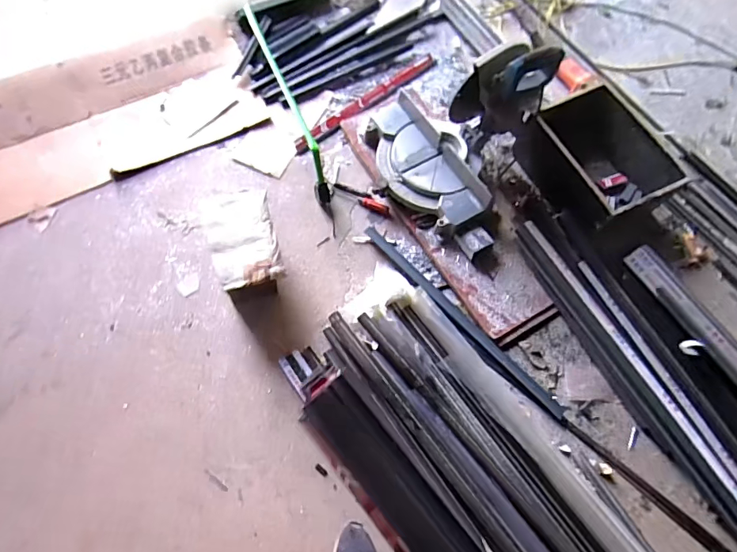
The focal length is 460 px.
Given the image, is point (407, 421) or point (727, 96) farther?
point (727, 96)

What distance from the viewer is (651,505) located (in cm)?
124.0

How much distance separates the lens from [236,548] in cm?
111.1

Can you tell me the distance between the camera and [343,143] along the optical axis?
151.5cm

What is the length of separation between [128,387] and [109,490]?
25.6cm

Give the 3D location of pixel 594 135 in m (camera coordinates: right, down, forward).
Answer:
(0.700, -0.439, 1.502)

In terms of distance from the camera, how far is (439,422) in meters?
1.212

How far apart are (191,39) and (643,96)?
5.184 ft

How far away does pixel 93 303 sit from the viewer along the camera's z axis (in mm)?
1274

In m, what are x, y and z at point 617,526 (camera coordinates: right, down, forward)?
(0.594, 0.603, 1.160)

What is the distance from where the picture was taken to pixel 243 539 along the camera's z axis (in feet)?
3.682

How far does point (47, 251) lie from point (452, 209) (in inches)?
47.45

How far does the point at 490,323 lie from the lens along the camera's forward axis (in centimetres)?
132.8

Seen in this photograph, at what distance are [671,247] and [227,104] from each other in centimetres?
145.7

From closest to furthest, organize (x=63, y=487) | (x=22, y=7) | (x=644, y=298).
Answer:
(x=63, y=487) → (x=644, y=298) → (x=22, y=7)

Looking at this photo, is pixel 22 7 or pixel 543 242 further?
pixel 22 7

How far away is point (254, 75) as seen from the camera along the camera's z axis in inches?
61.28

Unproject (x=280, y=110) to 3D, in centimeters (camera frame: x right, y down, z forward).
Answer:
(-29.4, -54.9, 151.7)

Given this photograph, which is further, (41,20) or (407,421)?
(41,20)

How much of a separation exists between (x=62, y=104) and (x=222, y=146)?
0.564 metres

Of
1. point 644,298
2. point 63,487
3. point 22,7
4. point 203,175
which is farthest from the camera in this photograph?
point 22,7

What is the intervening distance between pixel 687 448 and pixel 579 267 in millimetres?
519

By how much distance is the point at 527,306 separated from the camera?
1.348 m
